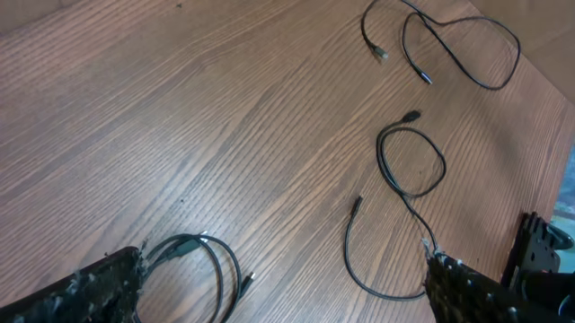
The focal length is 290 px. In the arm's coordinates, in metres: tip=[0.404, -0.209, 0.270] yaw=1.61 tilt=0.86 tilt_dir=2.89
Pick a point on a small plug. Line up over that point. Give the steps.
Small plug: at (248, 279)
Going straight down, the gripper lands at: (211, 268)
Gap right in the picture ~ 0.043 m
Gap up in the picture ~ -0.012 m
Picture right, in the arm's axes = (cos(yaw), sin(yaw)) = (cos(1.61), sin(1.61)) = (-0.039, 0.999)
Picture up, in the arm's axes = (-sin(yaw), cos(yaw)) = (-0.999, -0.039)
Move = gap right * picture right + gap up * picture up = 0.043 * (-0.039, 0.999) + (-0.012) * (-0.999, -0.039) = (0.010, 0.043) m
Goal = tip + move = (0.404, -0.209) + (0.010, 0.043) = (0.414, -0.166) m
Length of the move = sqrt(0.010**2 + 0.043**2) = 0.044 m
Lined up already (within 0.02 m)? 0.044 >= 0.02, so no
